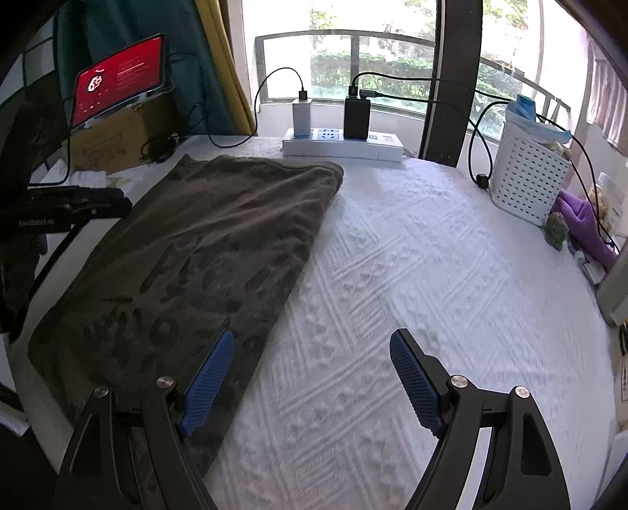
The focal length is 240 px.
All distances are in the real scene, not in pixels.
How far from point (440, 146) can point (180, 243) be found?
435 millimetres

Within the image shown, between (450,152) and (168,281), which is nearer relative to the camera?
(168,281)

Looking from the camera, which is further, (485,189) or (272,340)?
(485,189)

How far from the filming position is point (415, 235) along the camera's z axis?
0.223m

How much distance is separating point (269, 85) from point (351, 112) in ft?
6.290

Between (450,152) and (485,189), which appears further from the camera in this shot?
(450,152)

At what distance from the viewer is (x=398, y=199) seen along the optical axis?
0.869ft

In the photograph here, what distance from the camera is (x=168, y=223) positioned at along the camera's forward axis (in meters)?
0.206

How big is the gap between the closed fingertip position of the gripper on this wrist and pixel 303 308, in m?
0.047

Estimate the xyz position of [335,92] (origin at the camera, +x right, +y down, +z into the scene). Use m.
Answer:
(0.194, -1.390, 1.536)

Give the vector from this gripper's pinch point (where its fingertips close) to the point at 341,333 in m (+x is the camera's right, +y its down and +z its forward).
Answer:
(0.019, 0.008, 0.032)

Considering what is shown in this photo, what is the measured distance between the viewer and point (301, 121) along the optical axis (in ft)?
1.073

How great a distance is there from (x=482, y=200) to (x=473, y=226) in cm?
8.0

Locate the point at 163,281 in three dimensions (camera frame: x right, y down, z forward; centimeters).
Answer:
(-11.6, 1.1, 16.5)

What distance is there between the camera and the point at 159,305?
152mm

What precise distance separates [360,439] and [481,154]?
197.1 cm

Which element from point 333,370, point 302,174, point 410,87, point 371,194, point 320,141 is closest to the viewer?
point 333,370

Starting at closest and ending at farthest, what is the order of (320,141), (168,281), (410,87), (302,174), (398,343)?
(398,343) → (168,281) → (302,174) → (320,141) → (410,87)

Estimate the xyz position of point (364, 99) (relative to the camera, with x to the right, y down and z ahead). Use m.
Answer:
(0.078, -0.249, 0.286)

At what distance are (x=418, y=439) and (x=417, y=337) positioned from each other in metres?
0.072

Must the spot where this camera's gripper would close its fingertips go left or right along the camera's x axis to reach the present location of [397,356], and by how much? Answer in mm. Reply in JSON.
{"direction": "right", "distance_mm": 39}

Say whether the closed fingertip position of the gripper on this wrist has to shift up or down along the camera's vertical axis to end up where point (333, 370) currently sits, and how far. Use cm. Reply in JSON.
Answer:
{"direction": "down", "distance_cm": 2.9}

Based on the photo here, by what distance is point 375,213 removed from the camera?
247mm

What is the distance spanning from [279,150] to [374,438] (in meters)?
0.400

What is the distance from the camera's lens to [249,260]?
0.179 metres

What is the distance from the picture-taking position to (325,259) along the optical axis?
20.6 cm

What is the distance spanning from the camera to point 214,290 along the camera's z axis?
165 mm
